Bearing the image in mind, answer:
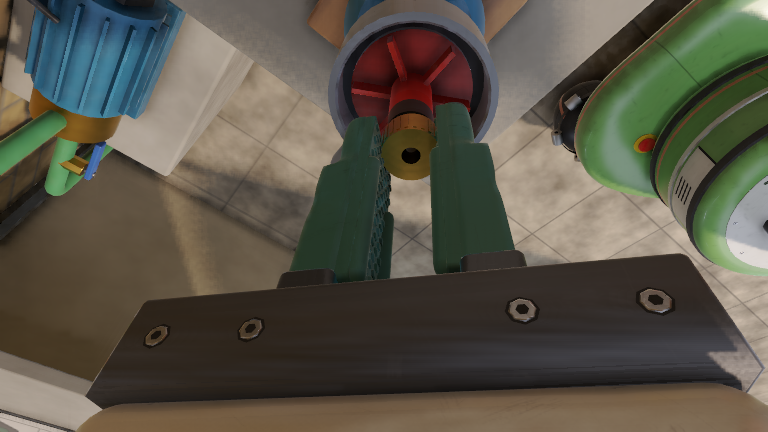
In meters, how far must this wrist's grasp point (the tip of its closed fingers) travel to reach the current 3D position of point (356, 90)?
0.043

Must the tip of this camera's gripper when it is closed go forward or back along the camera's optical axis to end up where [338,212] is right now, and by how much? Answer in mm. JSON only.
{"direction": "back", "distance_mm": 48}

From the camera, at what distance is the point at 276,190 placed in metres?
1.390

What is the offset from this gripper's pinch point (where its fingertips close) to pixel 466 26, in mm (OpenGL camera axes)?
(21, 46, -5)

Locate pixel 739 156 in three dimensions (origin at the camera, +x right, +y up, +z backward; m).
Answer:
(0.589, 0.099, -0.679)

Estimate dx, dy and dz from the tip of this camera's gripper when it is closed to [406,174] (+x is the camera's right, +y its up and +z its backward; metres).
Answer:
(-0.002, -0.011, 0.003)

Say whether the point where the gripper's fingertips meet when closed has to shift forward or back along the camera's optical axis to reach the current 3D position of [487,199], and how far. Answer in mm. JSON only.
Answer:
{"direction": "back", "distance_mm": 55}

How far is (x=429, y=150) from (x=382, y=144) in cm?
1.6

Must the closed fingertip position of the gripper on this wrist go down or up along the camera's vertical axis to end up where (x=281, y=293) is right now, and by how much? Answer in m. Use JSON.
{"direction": "down", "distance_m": 0.040}

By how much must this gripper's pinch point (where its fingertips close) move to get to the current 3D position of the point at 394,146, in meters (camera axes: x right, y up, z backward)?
(-0.007, -0.003, 0.010)

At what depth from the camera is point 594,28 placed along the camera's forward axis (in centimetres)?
31.9

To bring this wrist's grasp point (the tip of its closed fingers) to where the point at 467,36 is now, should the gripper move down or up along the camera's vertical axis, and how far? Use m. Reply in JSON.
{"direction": "up", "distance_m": 0.042}

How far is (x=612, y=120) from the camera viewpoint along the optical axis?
0.877 meters

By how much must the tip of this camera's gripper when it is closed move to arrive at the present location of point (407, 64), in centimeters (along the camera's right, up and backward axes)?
(0.0, 3.8, -2.4)

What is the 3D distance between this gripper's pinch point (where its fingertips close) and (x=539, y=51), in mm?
240

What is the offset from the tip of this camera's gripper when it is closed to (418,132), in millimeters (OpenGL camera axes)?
(1, 1, 14)

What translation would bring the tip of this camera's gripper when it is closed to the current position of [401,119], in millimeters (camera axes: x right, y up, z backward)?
(-4, 7, 8)

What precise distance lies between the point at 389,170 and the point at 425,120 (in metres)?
0.022

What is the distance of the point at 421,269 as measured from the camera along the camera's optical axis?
160.3 cm

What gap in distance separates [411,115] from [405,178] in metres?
0.022
